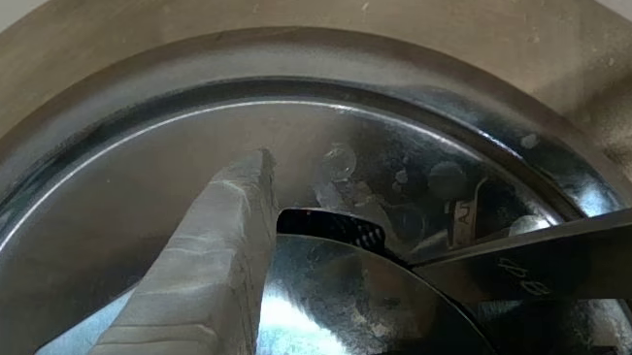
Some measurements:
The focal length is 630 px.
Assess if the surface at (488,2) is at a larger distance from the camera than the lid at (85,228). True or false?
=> false
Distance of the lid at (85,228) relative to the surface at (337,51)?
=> 8.8 centimeters
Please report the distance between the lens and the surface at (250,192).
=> 11.3 centimeters
